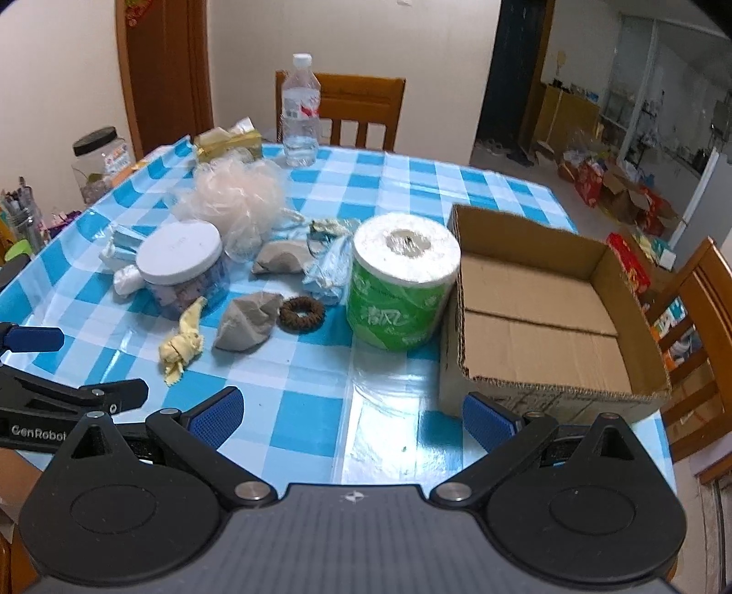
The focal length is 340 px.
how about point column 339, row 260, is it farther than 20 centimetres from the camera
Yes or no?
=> Yes
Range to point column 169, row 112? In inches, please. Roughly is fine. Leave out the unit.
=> 70
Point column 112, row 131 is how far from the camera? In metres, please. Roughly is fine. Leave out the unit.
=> 0.44
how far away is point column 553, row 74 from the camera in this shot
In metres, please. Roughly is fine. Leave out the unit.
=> 2.64
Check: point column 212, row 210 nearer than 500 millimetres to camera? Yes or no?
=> Yes
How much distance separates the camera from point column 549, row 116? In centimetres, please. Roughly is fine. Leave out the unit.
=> 279
